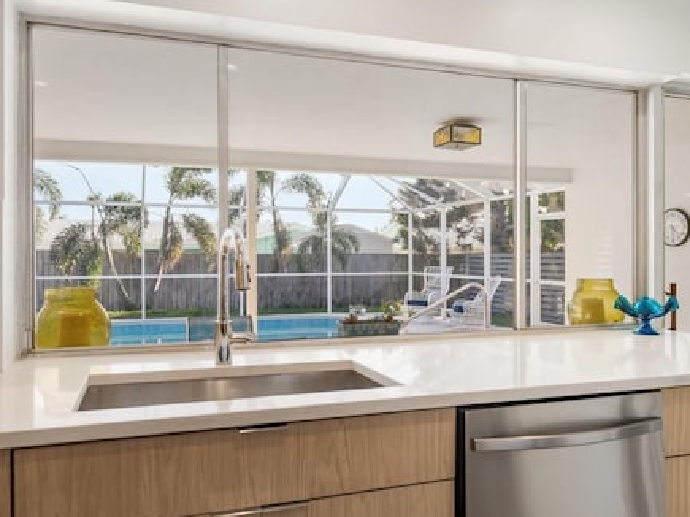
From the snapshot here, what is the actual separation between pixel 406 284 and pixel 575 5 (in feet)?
4.09

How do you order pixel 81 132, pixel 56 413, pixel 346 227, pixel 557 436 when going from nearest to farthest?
pixel 56 413, pixel 557 436, pixel 81 132, pixel 346 227

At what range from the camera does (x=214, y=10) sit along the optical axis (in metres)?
1.76

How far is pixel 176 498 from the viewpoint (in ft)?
3.63

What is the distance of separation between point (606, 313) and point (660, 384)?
1.02 meters

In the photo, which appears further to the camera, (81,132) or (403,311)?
(403,311)

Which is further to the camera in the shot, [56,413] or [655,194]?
[655,194]

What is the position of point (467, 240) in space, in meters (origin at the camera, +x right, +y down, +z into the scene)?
(0.51, -0.08, 2.38)

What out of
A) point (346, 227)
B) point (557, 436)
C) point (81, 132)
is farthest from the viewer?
point (346, 227)

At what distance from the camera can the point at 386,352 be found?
1852 millimetres

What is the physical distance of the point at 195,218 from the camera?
1.98m

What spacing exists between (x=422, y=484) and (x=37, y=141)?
1.56m

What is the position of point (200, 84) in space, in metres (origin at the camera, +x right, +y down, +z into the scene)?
(-0.50, -0.60, 1.99)

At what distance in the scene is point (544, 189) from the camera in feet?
8.03

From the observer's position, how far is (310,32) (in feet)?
6.22

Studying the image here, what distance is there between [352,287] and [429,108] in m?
0.80

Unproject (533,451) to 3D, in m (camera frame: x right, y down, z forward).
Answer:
(0.46, 0.47, 1.37)

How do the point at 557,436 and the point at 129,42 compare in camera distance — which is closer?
the point at 557,436

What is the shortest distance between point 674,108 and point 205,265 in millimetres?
2211

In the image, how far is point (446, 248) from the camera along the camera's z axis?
2345 millimetres

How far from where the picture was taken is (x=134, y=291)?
1917 mm

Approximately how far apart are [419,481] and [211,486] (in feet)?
1.53

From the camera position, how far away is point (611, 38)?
2.25 metres
